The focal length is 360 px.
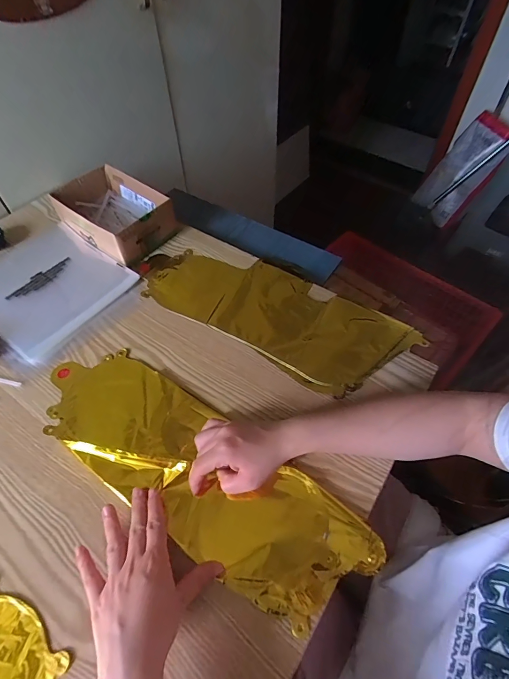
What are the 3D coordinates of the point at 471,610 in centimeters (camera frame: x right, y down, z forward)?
(17.5, 21.8, 29.0)

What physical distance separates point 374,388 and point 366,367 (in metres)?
0.033

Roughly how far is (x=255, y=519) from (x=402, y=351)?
1.000 feet

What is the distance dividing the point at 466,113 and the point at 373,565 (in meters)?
2.613

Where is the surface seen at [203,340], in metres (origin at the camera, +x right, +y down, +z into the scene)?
(-0.074, 0.001, 0.525)

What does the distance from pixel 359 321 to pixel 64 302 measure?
0.462m

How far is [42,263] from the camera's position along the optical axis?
2.021 ft

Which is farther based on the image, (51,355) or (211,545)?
(51,355)

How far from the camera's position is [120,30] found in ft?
2.518

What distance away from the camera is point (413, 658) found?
0.356 m

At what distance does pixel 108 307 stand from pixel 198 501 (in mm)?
329

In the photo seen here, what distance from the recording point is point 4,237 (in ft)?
2.159

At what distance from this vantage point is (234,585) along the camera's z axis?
1.155 feet

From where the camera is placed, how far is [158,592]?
31.3 cm

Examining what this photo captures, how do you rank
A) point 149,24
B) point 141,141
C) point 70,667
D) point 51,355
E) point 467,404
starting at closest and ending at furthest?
point 70,667 → point 467,404 → point 51,355 → point 149,24 → point 141,141

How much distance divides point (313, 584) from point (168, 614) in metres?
0.136

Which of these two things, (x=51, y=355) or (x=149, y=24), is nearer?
(x=51, y=355)

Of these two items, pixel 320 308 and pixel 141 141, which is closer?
pixel 320 308

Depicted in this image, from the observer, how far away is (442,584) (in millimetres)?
377

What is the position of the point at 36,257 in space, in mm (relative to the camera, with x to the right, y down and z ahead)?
(-379, -143, 625)

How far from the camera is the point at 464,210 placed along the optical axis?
6.043ft

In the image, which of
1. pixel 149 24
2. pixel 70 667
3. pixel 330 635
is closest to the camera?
pixel 70 667

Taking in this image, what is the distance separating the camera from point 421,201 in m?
2.103
